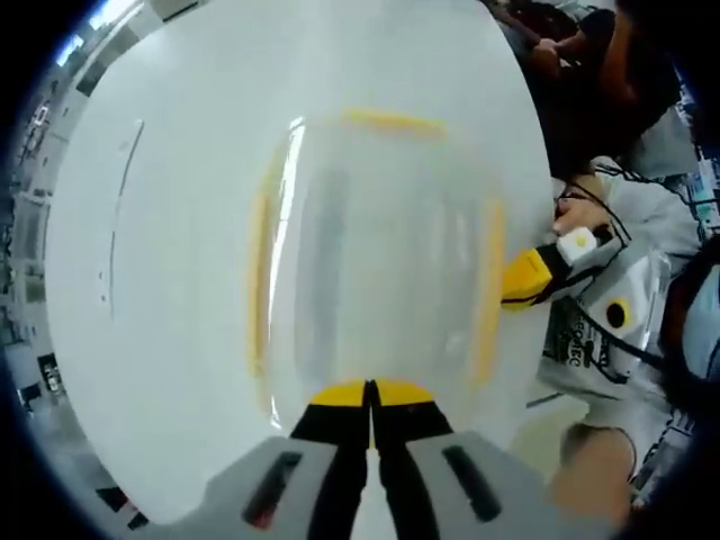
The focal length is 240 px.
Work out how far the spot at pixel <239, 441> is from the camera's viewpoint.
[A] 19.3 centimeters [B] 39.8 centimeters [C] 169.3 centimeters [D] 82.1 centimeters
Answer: [A]
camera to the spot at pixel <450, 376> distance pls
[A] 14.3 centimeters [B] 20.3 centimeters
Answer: [B]
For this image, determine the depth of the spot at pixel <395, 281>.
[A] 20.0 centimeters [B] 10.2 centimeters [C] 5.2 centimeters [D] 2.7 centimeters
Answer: [A]
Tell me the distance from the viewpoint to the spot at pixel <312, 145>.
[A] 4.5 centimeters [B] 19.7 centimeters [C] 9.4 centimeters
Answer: [B]
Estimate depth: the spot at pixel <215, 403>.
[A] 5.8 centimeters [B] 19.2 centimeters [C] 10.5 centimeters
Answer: [B]
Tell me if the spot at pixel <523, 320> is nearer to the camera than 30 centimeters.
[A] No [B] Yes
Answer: [B]
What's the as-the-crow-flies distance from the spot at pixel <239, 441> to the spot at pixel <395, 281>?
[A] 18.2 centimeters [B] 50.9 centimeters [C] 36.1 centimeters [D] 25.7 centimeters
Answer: [D]
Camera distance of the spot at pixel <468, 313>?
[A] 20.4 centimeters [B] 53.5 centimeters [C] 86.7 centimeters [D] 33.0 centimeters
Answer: [A]
